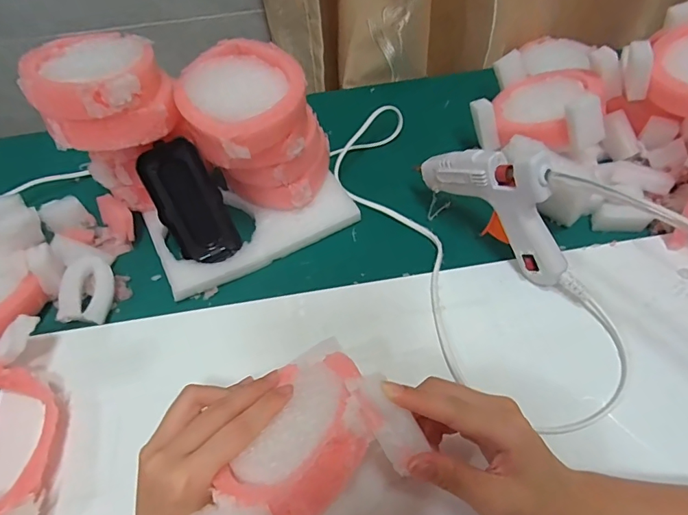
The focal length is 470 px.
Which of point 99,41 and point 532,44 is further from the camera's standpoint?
point 532,44

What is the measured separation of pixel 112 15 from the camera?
1.961 ft

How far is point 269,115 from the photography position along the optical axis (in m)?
0.353

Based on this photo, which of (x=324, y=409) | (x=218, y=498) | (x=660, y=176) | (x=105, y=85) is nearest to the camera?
(x=218, y=498)

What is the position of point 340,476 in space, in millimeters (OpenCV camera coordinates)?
(-2, 106, 228)

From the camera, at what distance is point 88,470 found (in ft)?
1.031

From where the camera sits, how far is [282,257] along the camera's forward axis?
42.4 centimetres

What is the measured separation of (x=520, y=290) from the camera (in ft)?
1.270

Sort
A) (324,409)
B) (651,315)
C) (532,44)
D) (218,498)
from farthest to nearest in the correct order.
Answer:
1. (532,44)
2. (651,315)
3. (324,409)
4. (218,498)

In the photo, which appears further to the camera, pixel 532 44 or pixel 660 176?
pixel 532 44

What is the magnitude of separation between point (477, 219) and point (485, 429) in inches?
9.65

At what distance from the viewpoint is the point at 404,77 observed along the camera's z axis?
577mm

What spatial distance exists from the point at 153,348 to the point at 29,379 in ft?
0.270

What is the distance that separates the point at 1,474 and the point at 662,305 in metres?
0.502

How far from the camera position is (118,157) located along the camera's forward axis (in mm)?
393

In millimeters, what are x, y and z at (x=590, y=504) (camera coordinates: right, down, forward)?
(131, 132, 250)

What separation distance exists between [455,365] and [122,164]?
0.316 metres

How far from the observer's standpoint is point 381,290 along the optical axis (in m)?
0.391

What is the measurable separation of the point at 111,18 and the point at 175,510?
0.604 m

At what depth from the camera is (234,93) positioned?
364 mm

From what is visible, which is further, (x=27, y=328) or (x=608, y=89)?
(x=608, y=89)

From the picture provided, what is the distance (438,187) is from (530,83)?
17.2 cm

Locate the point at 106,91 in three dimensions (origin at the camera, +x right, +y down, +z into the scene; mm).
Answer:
(-163, -114, 323)
